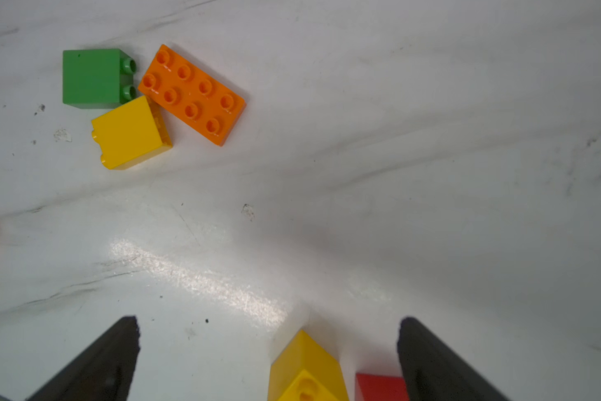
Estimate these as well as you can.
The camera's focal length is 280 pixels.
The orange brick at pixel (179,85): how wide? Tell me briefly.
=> About 31 mm across.
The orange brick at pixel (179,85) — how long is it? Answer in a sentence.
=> I'd say 66 mm.
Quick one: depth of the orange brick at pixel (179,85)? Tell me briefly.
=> Maybe 177 mm.
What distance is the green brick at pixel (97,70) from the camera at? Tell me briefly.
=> Looks like 174 mm.
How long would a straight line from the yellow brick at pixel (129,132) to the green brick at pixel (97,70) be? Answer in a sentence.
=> The distance is about 43 mm.
